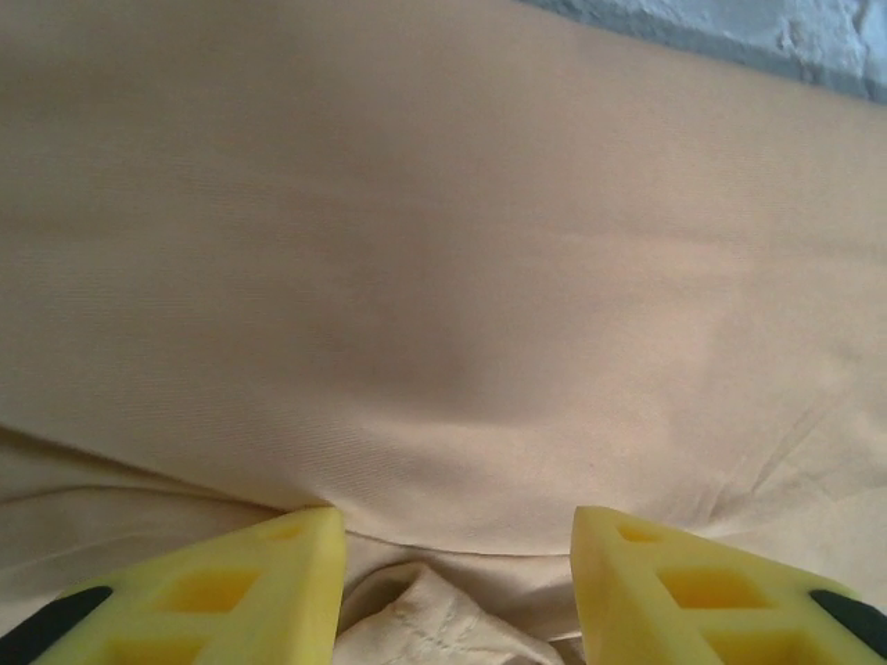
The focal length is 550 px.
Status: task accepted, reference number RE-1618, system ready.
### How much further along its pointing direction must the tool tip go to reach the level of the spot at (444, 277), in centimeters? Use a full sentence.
Along the tool axis, the spot at (444, 277) sits beyond the tool tip by 2.9 centimeters.

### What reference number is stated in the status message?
The stated reference number is RE-1618.

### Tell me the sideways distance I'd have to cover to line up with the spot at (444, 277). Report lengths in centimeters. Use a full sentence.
Seen from the wrist camera, the spot at (444, 277) is offset from the fingertips by 0.3 centimeters to the left.

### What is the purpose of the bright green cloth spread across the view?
The cloth is beige rather than bright green, and its purpose is not evident from the photograph.

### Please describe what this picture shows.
The picture shows a gripper positioned above a piece of beige fabric with folds near the bottom, with a pale, rough-textured surface visible in the upper right corner.

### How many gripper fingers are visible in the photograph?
Two gripper fingers.

